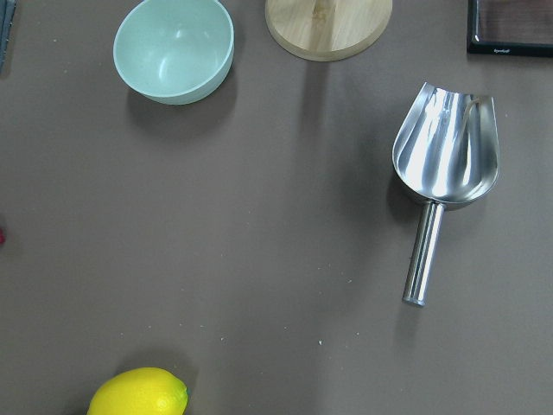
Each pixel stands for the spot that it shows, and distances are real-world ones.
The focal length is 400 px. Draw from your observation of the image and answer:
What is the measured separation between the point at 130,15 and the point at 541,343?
21.01 inches

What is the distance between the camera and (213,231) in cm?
42.9

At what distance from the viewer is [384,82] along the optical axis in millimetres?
449

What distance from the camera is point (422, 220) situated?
0.362m

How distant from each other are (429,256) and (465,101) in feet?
0.591

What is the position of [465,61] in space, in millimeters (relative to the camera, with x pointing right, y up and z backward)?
(208, 160, -443)

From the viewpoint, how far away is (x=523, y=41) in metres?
0.425

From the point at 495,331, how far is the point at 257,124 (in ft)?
1.044

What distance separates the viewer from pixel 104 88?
1.617 feet

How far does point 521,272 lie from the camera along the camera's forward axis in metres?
0.380

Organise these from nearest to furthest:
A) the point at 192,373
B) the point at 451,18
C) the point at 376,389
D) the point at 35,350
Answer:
the point at 376,389, the point at 192,373, the point at 35,350, the point at 451,18

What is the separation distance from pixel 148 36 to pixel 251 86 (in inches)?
5.25

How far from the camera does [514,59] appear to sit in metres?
0.436

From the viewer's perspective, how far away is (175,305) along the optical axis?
414 mm

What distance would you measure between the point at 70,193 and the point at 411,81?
40.8 centimetres

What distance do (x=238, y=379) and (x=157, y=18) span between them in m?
0.407

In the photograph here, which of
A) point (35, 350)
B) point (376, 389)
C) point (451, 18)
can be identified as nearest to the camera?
point (376, 389)

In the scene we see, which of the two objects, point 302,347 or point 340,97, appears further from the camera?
point 340,97

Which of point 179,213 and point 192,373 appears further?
point 179,213

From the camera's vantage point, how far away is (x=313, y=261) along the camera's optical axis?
408 millimetres

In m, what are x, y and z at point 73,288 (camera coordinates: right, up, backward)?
(-0.221, -0.089, -0.433)

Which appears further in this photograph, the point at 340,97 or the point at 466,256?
the point at 340,97

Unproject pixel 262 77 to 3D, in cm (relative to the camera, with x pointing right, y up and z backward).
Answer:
(-1.8, 15.1, -47.0)
